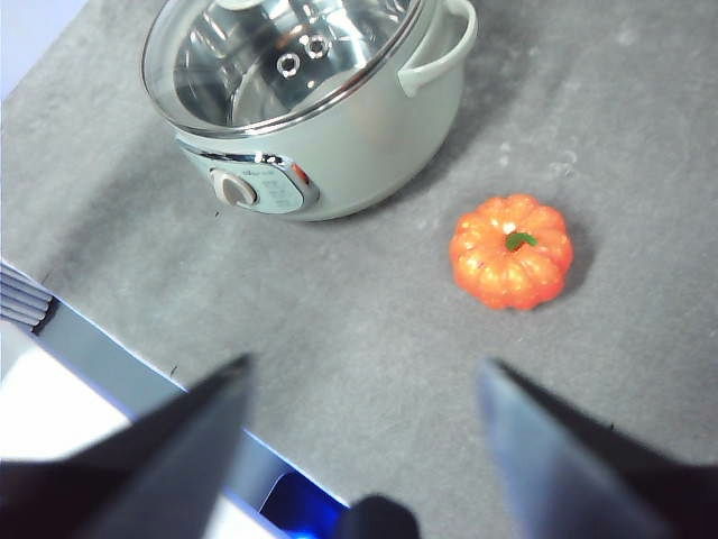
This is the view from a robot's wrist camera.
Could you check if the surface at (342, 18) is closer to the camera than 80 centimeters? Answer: yes
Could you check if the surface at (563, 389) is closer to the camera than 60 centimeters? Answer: yes
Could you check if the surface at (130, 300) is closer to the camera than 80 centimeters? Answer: yes
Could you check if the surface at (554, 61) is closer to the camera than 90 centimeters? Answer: yes
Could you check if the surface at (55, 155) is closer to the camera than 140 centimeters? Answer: yes
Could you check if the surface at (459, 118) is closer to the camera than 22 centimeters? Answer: no
